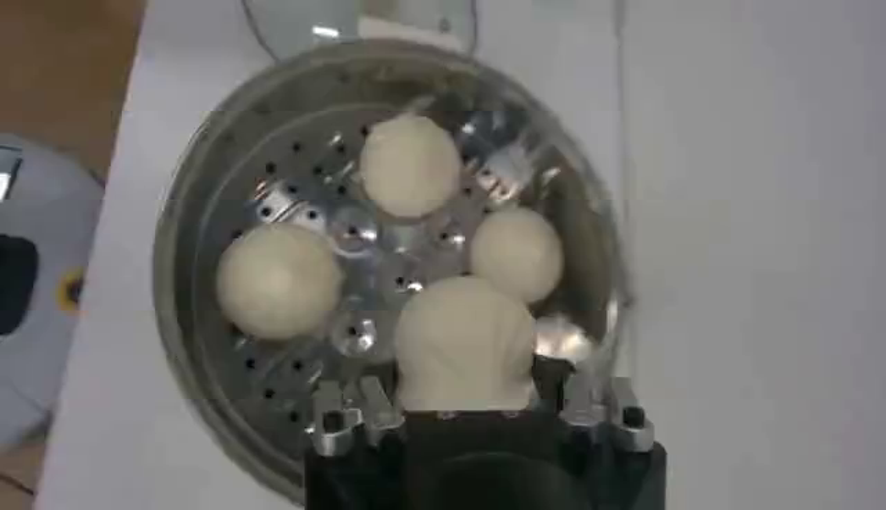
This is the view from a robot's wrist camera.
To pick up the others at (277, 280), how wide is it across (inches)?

Looks like 3 in.

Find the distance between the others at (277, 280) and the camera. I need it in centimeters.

27 cm from the camera.

